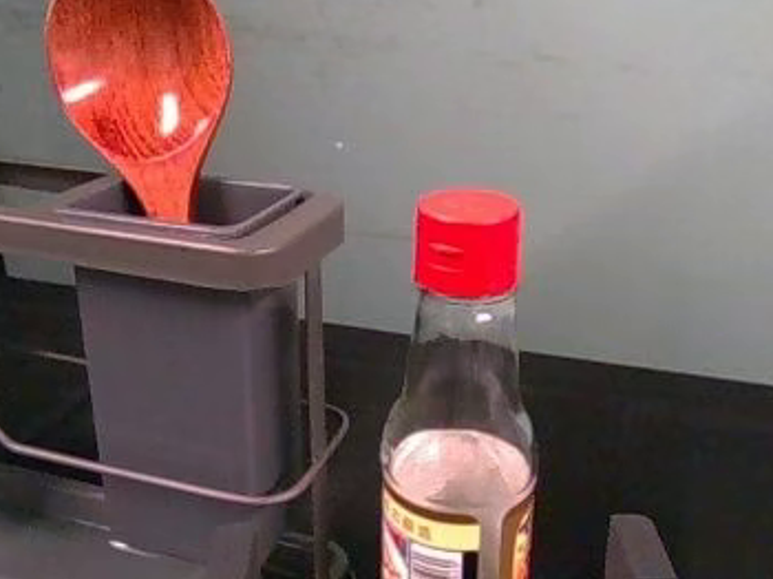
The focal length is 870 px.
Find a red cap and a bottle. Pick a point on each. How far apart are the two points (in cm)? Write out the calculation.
Red cap: pixel (467, 226), depth ≈ 22.4 cm
Bottle: pixel (456, 445), depth ≈ 24.5 cm
Difference in the image plane ≈ 6.1 cm
Depth difference = 24.5 - 22.4 = 2.1 cm
Distance = √(difference in the image plane² + depth difference²) = √(6.1² + 2.1²) = 6.5 cm
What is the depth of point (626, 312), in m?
0.82
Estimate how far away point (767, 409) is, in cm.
46.2
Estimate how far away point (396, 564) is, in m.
0.26
